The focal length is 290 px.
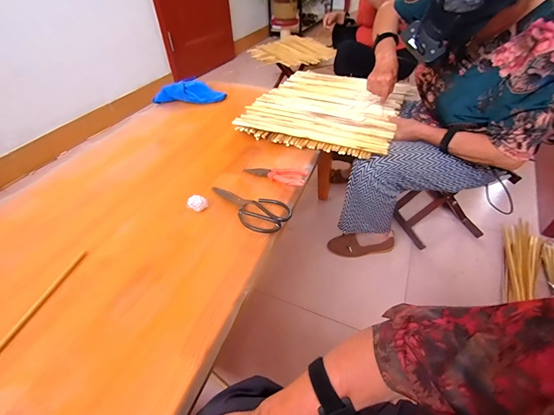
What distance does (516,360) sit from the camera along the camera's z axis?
187 millimetres

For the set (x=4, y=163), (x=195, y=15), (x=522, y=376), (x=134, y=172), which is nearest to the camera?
(x=522, y=376)

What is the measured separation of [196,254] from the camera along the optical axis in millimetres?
518

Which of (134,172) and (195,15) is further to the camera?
(195,15)

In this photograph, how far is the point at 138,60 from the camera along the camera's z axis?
1693 millimetres

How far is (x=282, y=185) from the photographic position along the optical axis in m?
0.65

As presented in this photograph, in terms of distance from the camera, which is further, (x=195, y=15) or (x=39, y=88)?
(x=195, y=15)

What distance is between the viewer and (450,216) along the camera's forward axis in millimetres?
1108

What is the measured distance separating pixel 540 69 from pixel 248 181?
2.030 ft

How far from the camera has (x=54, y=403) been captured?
1.120 feet

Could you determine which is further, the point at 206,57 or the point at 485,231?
the point at 206,57

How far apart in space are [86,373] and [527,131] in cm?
88.4

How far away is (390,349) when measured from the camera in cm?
28.6

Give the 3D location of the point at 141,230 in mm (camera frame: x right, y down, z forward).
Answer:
(-264, 44, 559)

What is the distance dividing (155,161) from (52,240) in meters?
0.27

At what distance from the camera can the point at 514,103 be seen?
602 millimetres

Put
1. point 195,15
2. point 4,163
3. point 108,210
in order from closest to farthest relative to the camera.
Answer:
1. point 108,210
2. point 4,163
3. point 195,15

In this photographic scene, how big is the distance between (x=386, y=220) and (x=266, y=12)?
2370 millimetres

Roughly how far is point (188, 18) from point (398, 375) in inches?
89.35

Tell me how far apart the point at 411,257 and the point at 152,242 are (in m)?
0.84

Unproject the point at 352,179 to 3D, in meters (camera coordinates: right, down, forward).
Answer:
(0.212, -0.080, 0.806)

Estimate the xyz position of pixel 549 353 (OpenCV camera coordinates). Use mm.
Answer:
(161, 87, 170)

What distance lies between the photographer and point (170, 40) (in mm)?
1852
